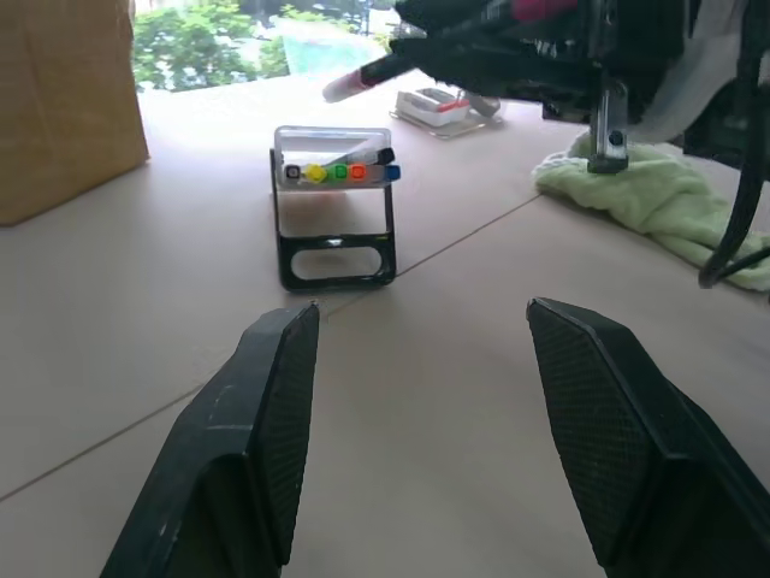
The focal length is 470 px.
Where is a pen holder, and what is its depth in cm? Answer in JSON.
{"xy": [314, 161], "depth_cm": 32.0}
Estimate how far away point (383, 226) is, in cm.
38.7
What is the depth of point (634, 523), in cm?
6.3
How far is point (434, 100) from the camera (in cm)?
57.0
